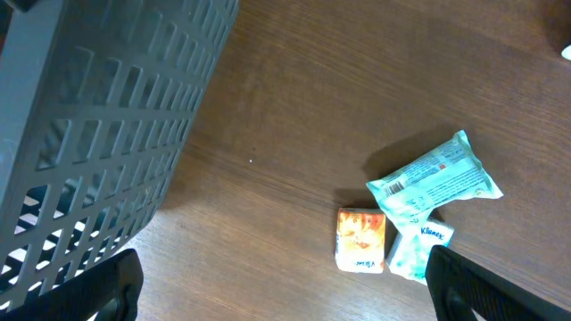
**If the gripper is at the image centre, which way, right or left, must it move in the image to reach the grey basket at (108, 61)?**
left

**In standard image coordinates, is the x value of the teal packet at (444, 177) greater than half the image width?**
yes

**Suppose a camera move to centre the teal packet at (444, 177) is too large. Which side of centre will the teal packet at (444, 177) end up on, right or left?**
left

